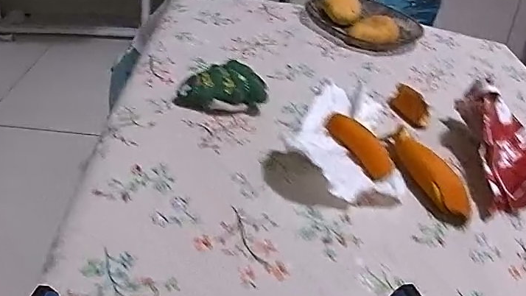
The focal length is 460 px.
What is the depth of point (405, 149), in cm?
31.5
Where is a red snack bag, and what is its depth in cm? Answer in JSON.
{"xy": [513, 154], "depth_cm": 32.6}
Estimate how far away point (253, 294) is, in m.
0.225
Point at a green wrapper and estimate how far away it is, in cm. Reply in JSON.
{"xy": [222, 85], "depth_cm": 35.3}
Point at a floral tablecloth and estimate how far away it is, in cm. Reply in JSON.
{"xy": [225, 280], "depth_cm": 23.1}
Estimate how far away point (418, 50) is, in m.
0.516
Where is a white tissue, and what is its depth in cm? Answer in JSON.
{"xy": [337, 154], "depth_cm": 32.4}
